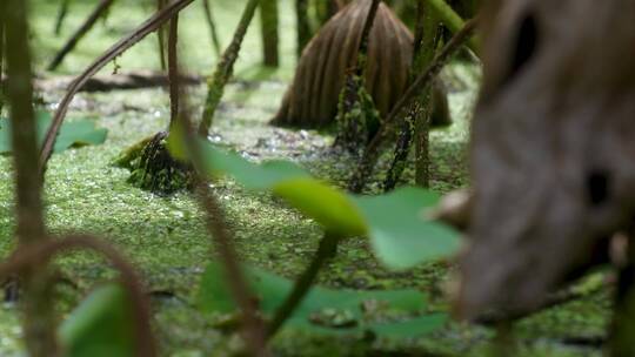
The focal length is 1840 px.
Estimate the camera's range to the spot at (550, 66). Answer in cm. I'd say 103.8 centimeters.
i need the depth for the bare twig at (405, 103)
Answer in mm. 1355 millimeters.
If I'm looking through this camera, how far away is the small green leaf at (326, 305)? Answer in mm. Approximately 1201 millimeters.
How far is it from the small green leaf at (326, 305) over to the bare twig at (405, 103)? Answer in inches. That's roughly 8.5 inches.
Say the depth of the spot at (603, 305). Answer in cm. 128.6 centimeters, roughly.
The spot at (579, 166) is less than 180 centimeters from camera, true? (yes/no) Yes
